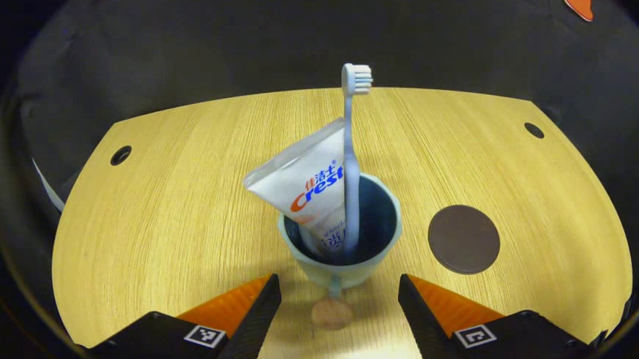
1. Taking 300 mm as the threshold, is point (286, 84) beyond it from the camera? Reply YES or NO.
YES
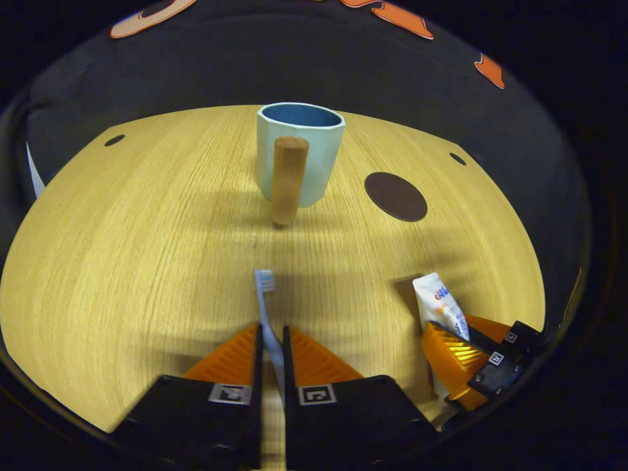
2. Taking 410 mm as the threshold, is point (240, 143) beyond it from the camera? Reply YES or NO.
NO
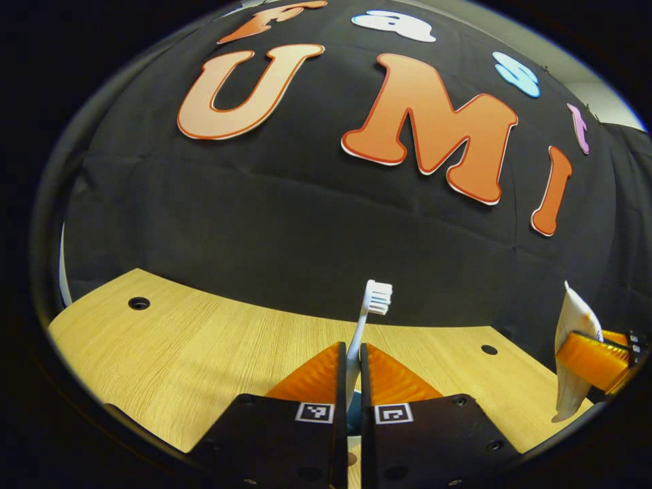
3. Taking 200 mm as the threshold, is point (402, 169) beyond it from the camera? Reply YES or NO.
YES
